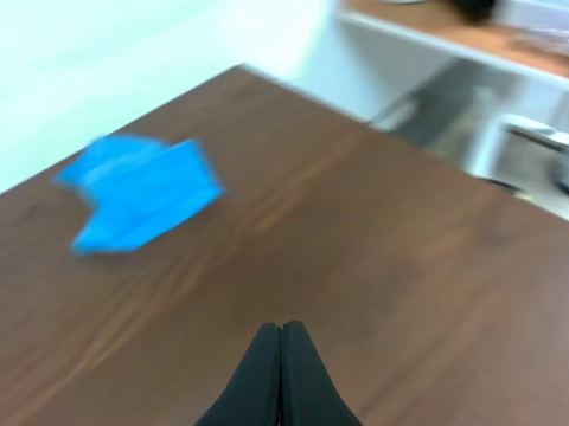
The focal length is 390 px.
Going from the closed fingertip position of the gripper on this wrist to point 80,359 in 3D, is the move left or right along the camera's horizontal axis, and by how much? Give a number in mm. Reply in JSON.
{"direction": "left", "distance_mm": 212}

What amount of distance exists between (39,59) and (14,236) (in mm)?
256

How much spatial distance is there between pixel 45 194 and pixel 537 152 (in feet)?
5.701

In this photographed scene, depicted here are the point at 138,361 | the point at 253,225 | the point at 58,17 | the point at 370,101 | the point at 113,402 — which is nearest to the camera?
the point at 113,402

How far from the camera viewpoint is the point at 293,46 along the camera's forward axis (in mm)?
877

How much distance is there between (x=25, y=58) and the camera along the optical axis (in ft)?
1.751

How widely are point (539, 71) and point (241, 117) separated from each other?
515 millimetres

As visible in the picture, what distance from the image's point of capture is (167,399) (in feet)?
1.195

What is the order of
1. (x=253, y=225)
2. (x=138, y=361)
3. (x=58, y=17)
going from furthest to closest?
1. (x=58, y=17)
2. (x=253, y=225)
3. (x=138, y=361)

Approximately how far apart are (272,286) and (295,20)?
65.6cm

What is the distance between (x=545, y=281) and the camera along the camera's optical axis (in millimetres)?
414

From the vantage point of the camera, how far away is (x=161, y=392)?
14.51 inches

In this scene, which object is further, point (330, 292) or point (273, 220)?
point (273, 220)

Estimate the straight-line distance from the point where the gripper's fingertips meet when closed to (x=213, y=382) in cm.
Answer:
31.2

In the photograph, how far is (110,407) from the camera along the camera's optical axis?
362mm

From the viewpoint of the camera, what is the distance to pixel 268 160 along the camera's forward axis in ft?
1.882

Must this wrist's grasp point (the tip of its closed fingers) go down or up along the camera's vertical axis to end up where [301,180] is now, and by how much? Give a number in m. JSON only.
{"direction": "up", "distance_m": 0.080}

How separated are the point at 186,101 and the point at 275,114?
0.575 ft

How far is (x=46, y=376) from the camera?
0.386m

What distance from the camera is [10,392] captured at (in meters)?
0.378

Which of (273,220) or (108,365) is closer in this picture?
(108,365)

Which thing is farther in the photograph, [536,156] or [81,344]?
[536,156]

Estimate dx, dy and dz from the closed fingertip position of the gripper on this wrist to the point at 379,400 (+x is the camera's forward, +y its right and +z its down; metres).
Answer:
(0.256, 0.088, 0.137)

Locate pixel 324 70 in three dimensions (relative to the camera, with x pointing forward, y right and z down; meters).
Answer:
(0.994, 0.103, -0.370)

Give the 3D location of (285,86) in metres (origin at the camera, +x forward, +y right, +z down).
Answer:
(0.703, 0.001, -0.232)

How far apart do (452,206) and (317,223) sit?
17.3 centimetres

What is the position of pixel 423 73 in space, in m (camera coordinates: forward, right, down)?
(1.378, 0.499, -0.500)
